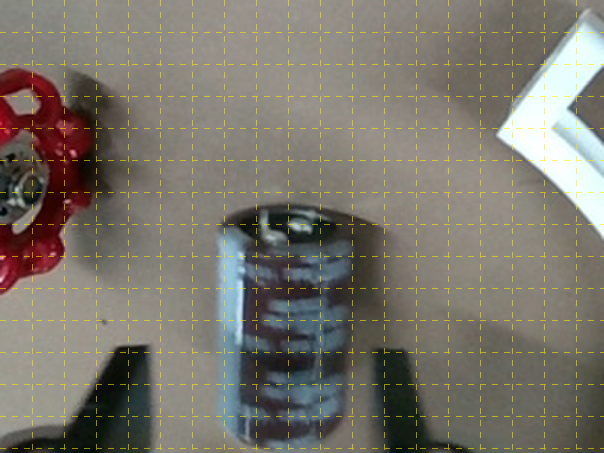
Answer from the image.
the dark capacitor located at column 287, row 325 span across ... 0.03 m
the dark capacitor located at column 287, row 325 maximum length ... 0.05 m
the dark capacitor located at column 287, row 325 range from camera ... 0.17 m
